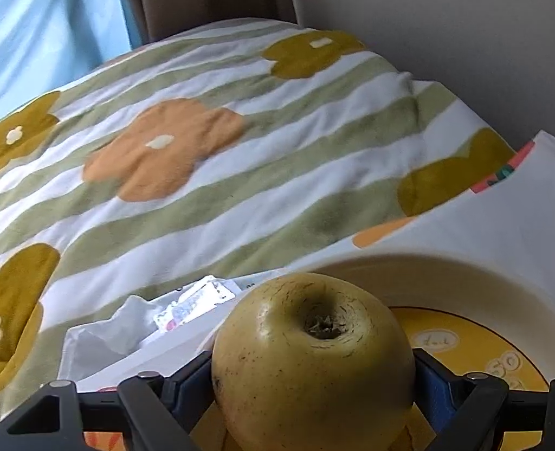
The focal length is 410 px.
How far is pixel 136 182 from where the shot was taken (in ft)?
1.995

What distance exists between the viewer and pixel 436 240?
0.768 ft

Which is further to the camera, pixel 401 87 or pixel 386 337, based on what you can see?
pixel 401 87

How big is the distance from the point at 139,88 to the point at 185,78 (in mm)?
107

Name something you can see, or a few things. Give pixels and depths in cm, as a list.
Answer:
- yellow-brown pear (315, 367): 11.3 cm
- striped flower quilt (158, 150): 65.7 cm

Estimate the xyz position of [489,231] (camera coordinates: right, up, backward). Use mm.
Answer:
(134, -1, -233)

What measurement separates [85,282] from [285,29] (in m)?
0.821

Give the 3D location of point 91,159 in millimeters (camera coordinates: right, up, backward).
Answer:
(-341, 127, -680)

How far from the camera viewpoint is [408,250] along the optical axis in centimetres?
18.7

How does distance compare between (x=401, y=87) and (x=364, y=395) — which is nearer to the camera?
(x=364, y=395)

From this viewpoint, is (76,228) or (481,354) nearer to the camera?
(481,354)

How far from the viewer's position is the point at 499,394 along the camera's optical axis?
82 mm

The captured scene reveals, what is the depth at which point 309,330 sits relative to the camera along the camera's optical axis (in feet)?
0.410

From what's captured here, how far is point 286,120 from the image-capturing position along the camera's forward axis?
0.669 metres

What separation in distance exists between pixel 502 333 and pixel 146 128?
688 millimetres

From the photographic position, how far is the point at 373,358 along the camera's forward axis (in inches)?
4.55

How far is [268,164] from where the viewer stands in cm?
59.6

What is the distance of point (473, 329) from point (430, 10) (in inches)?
32.92
